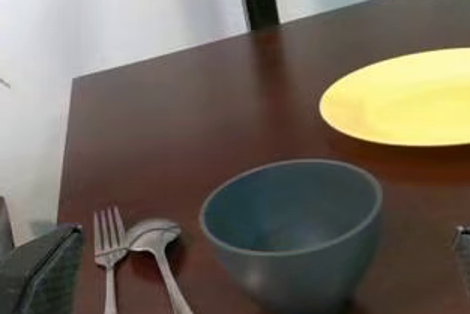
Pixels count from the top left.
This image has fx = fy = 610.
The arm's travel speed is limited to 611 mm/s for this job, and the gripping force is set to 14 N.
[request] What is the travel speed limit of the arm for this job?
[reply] The arm's travel speed is limited to 611 mm/s.
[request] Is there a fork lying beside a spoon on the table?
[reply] Yes, there is.
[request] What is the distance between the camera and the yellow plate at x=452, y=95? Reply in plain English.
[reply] Roughly 51.3 cm from the viewpoint.
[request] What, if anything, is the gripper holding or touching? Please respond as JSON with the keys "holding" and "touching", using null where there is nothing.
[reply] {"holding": null, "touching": null}
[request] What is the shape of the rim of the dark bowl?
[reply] Round
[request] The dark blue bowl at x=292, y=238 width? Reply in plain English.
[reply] 9.1 cm wide.
